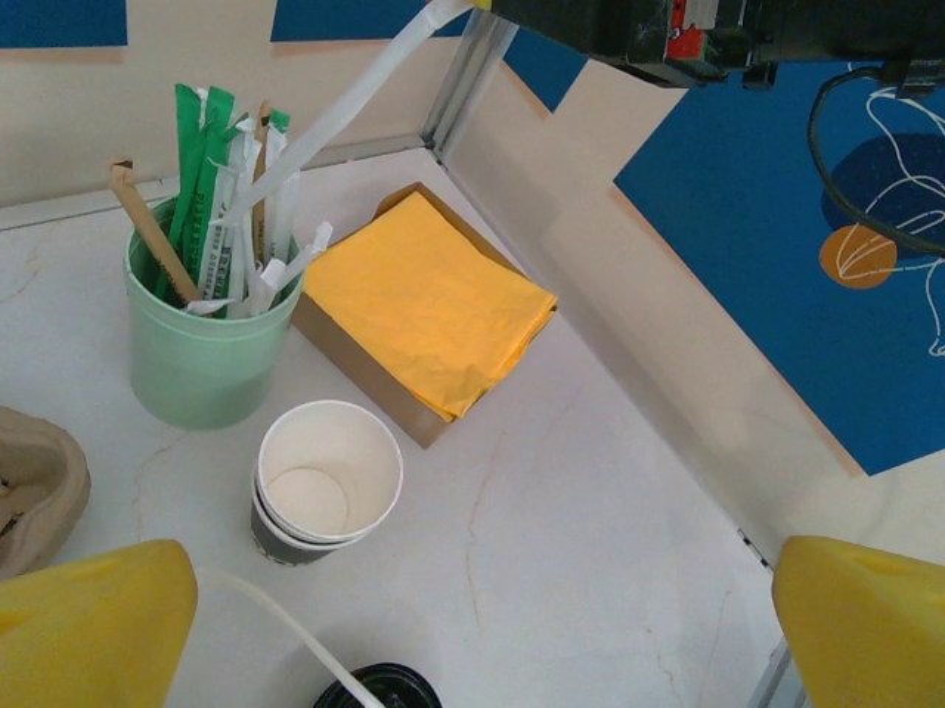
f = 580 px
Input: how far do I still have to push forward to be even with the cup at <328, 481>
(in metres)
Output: approximately 0.276 m
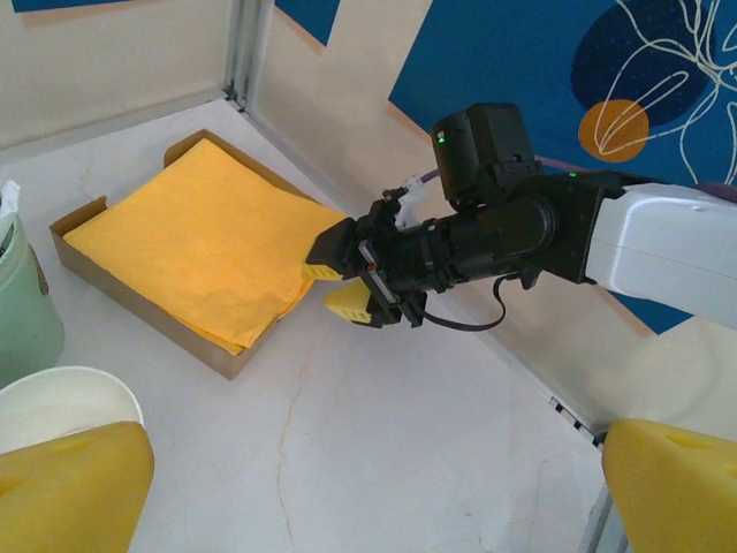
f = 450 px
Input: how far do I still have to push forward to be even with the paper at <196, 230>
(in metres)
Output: approximately 0.371 m
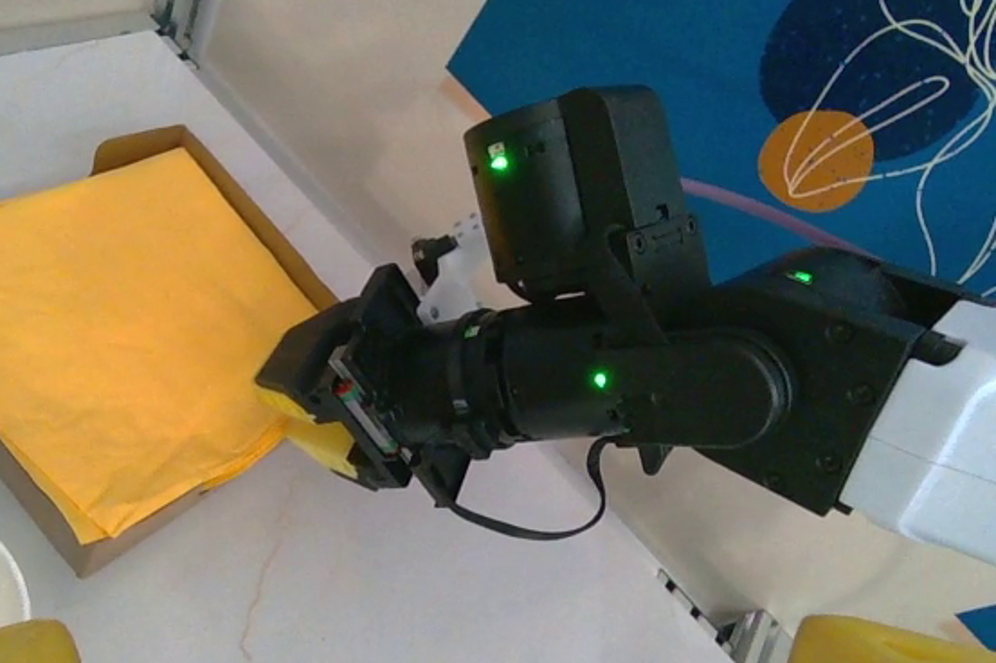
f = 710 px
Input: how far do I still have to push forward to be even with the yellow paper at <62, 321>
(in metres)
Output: approximately 0.289 m
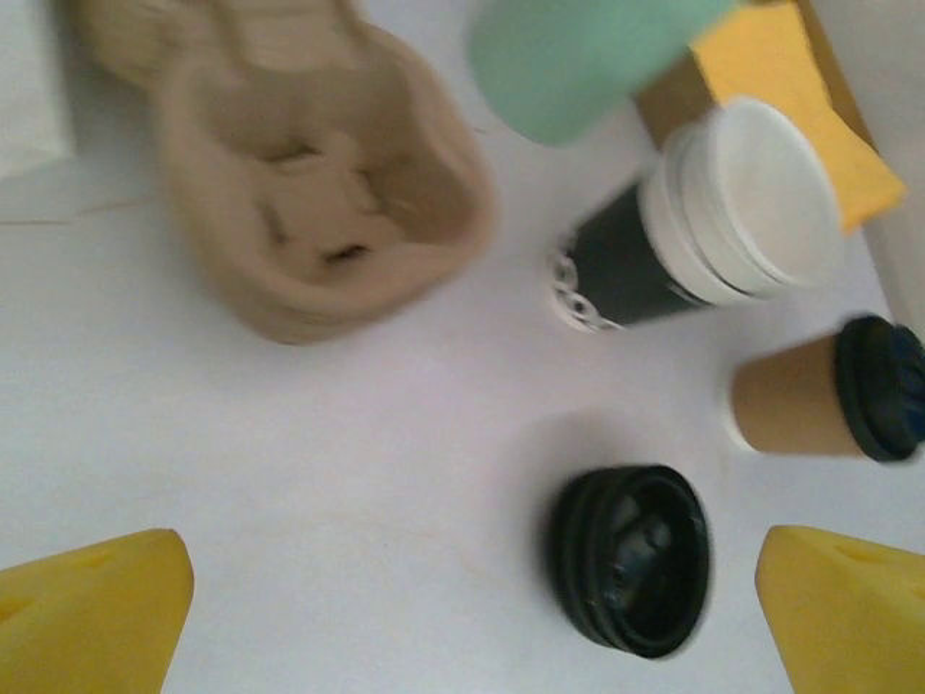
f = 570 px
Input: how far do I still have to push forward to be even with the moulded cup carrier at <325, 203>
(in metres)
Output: approximately 0.162 m
